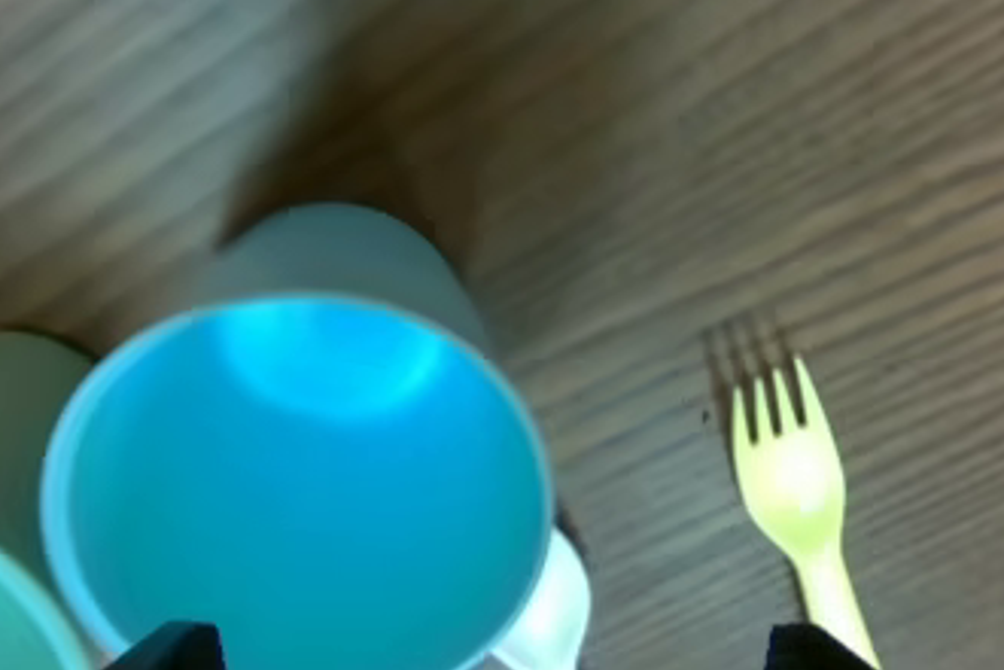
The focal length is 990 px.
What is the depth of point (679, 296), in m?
0.229
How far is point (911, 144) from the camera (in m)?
0.219
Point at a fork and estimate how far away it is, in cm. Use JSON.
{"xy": [792, 491], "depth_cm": 24.4}
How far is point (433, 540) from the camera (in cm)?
18.7
